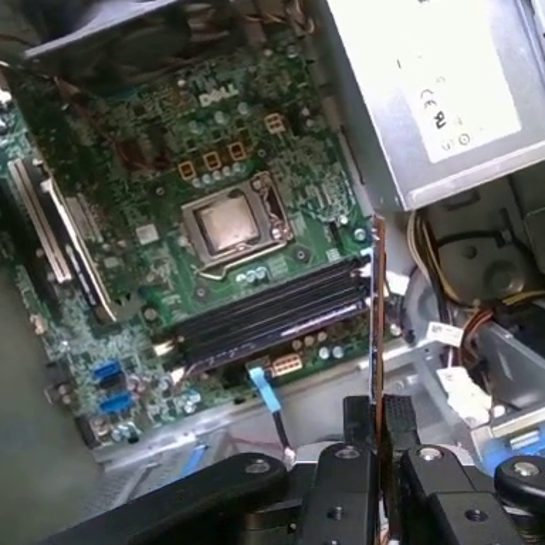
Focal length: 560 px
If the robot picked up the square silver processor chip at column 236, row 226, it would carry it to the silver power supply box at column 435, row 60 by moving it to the right in the frame.
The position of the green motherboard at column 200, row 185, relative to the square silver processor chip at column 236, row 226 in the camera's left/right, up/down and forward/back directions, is 2.4 cm to the left, 2.8 cm up and 0.0 cm back.
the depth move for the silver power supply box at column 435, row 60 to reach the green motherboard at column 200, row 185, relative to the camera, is farther
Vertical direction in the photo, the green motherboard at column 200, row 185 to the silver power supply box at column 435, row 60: up.
